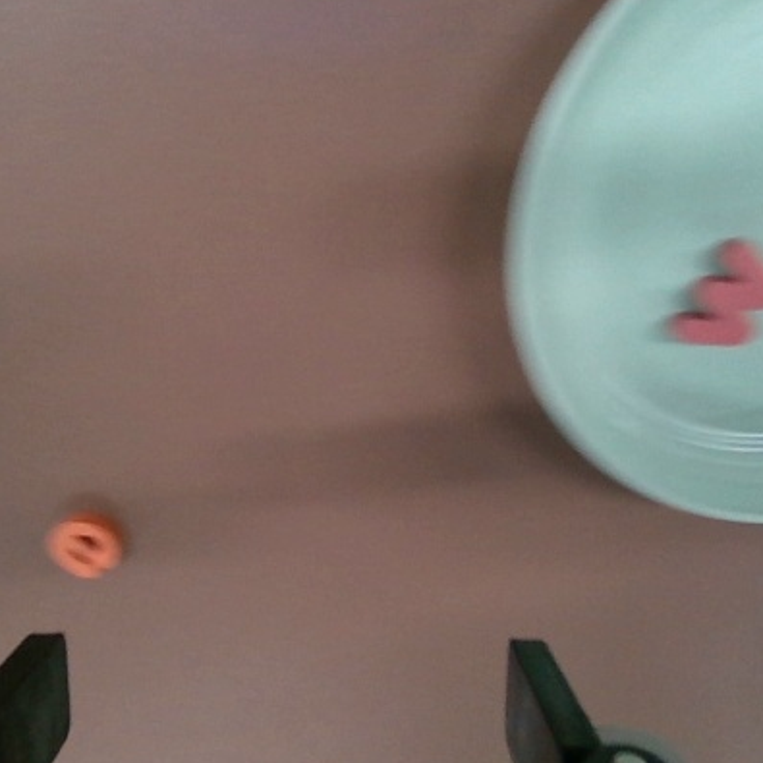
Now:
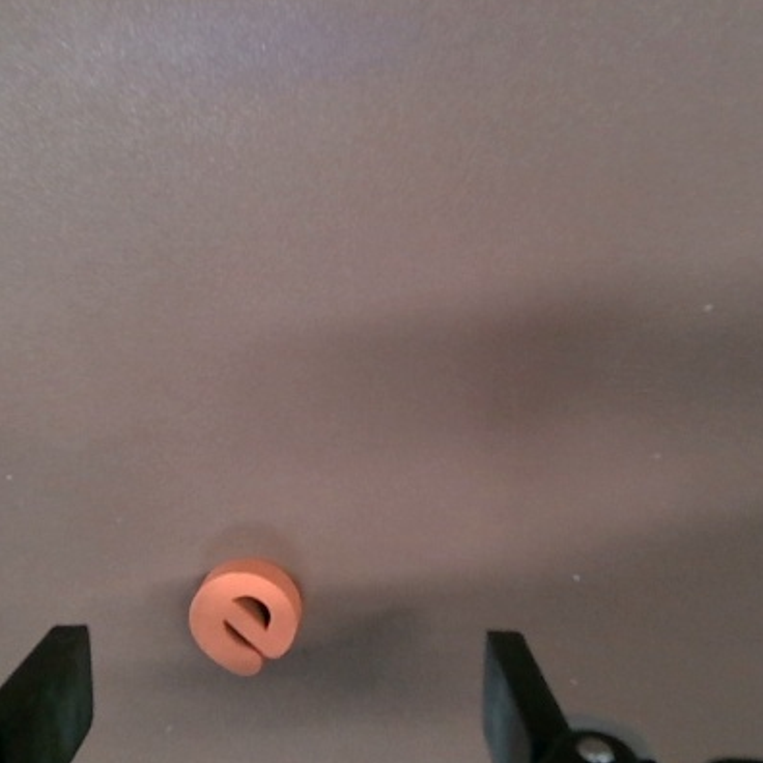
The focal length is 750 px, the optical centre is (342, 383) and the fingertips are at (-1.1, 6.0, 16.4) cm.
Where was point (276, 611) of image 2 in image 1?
[103, 543]
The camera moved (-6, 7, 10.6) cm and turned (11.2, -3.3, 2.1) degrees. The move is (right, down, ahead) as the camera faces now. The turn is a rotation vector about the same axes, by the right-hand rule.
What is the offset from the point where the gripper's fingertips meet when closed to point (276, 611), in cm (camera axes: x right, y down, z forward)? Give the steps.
Match in image 1: (103, 543)
Lens distortion: small
With the camera's turn undone = (103, 543) rotated by (-11.2, 3.3, -2.1) degrees = (145, 709)
Disparity in x = 145 − 276 = -131 px
Pixels from centre = 145 − 342 = -197 px
Depth = (focal length × move right − pixels from centre × move ahead) / disparity = (750 × (-6) − (-197) × 10.6) / (-131) = (-4500 − (-2088.2)) / (-131) = -2411.8 / (-131) = 18.4 cm
Right of the camera = (x − centre x) × depth / focal length = (276 − 342) × 18.4 / 750 = -1.6 cm
Down from the camera = (y − centre y) × depth / focal length = (611 − 383) × 18.4 / 750 = 5.6 cm
Offset = (right, down, depth) − fingertips = (-1.6, 5.6, 18.4) − (-1.1, 6.0, 16.4) = (-0.5, -0.4, 2.0) cm
Between the fingers? no
